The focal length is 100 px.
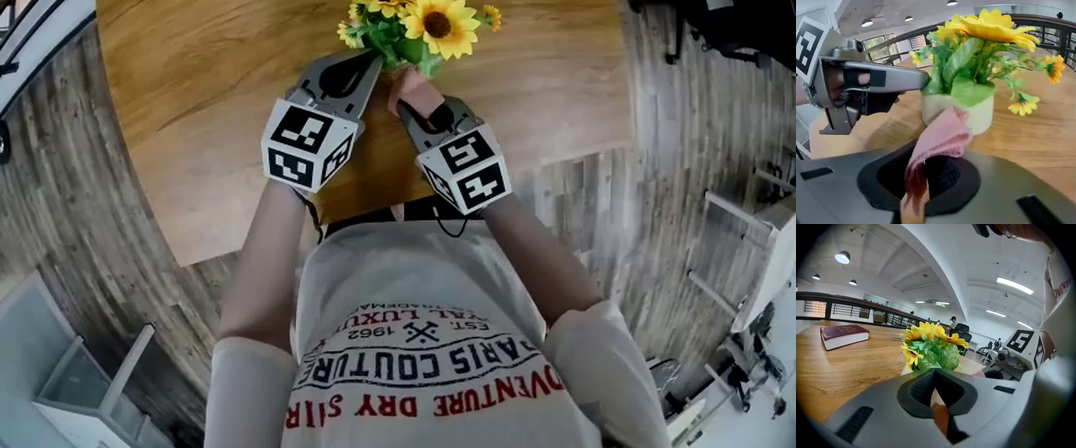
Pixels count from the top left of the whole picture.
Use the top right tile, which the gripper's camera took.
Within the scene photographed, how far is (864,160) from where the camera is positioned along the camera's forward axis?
6.0 cm

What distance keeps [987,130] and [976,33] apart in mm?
144

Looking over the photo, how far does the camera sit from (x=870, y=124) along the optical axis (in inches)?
8.61

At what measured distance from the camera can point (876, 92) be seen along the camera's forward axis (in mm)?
103

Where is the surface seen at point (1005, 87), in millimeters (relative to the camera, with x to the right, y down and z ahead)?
(182, -55, 234)

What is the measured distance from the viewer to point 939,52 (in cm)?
11.4

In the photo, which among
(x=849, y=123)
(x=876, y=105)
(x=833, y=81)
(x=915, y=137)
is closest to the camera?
(x=833, y=81)

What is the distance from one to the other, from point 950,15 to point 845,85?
20.134ft

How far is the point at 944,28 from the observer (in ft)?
0.33

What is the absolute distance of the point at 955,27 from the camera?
3.52 inches

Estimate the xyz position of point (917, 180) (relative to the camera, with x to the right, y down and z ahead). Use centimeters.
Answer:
(-1.7, 7.3, 9.7)

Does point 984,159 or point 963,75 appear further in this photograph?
point 963,75

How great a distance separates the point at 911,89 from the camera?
0.12 m

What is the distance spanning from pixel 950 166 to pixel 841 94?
0.475 ft

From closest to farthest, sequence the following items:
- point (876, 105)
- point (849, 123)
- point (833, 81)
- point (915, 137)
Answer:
1. point (833, 81)
2. point (849, 123)
3. point (876, 105)
4. point (915, 137)

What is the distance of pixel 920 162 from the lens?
0.09m

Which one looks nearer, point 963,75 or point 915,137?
point 963,75

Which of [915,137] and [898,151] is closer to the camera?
[898,151]

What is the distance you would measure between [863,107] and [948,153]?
0.479 ft

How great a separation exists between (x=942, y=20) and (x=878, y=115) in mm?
6199

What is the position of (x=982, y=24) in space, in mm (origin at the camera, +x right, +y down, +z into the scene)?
(48, -82, 71)

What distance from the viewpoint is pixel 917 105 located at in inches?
9.75

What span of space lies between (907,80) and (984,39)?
0.10 m
